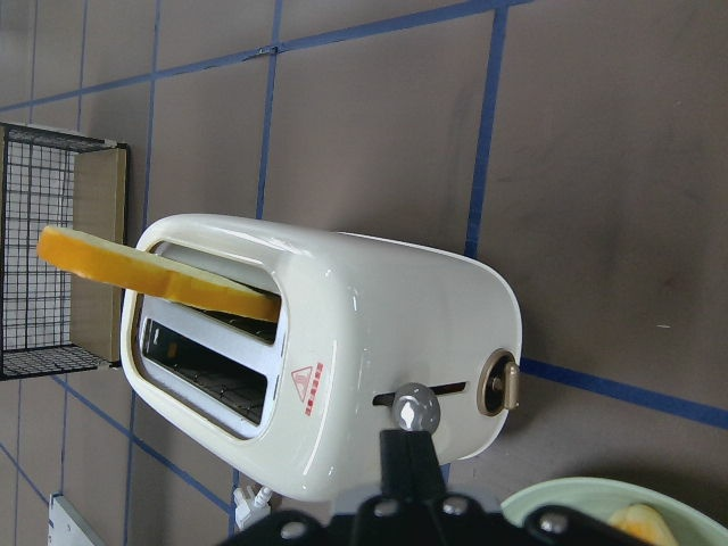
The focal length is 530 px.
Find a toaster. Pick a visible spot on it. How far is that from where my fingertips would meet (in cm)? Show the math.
Where the fingertips would meet: at (406, 467), depth: about 16.0 cm
Toaster: at (287, 397), depth: about 24.5 cm
Ahead = object depth - fingertip depth = 24.5 - 16.0 = 8.5 cm
Right of the fingertips: about -5.0 cm
Down from the fingertips: about 0.0 cm
Straight-line distance = sqrt(ahead^2 + right^2 + down^2) = sqrt(8.5^2 + (-5.0)^2 + 0.0^2) = 9.9 cm
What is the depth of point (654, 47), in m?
0.294
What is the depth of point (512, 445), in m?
0.350
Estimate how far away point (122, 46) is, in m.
0.734
